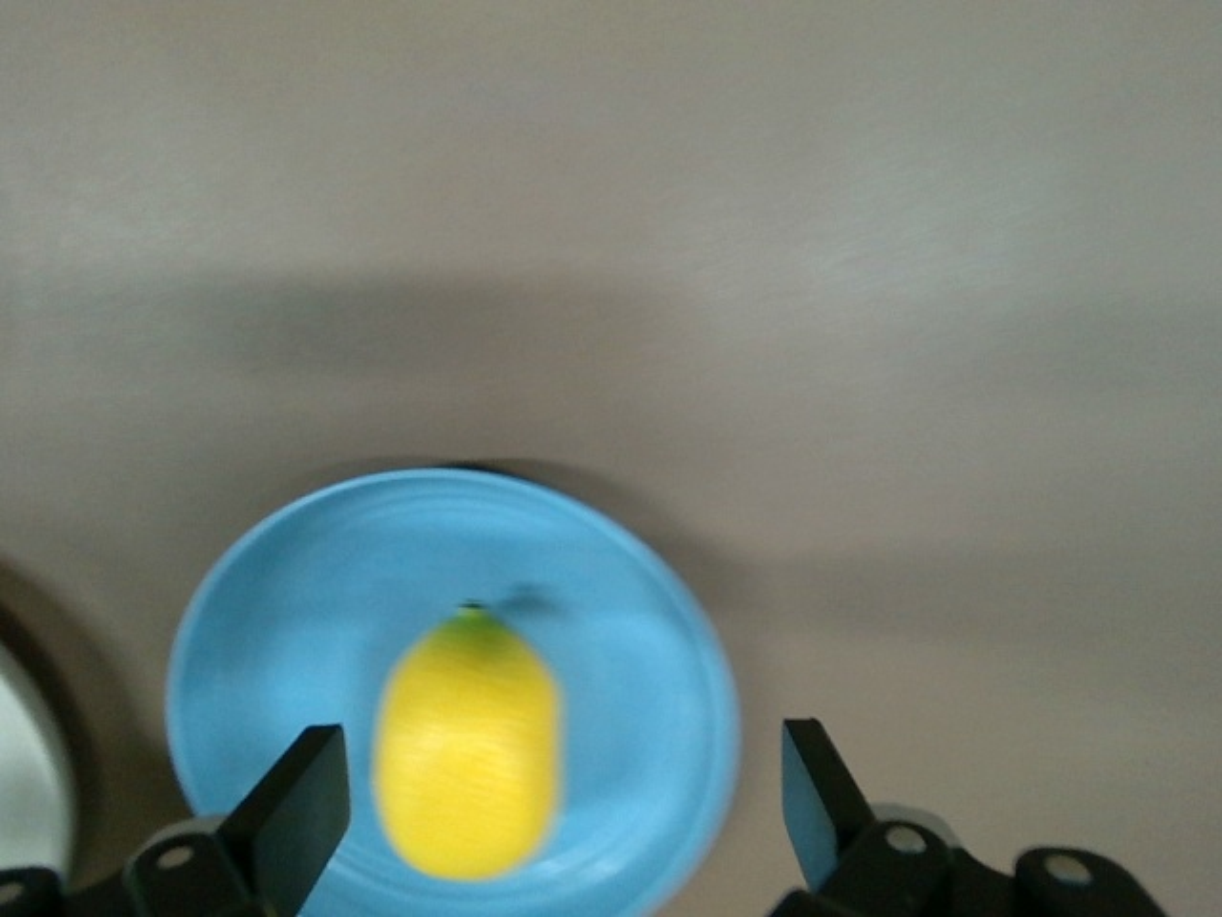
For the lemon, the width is 2.3 inches.
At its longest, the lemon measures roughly 3.4 inches.
